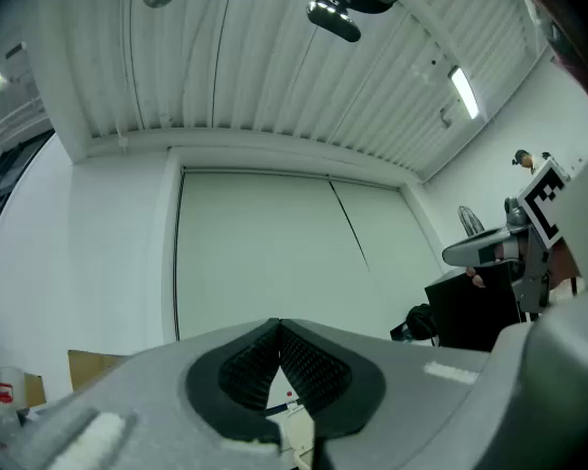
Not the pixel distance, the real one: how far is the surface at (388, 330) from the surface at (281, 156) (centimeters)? 213.8 cm.
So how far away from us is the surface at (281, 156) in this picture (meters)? 1.727 m.
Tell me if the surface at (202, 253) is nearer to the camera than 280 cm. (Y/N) Y.
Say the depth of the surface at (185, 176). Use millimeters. 1372 mm.
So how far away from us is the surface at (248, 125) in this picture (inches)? 62.1 in.
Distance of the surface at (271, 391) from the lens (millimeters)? 818 mm.
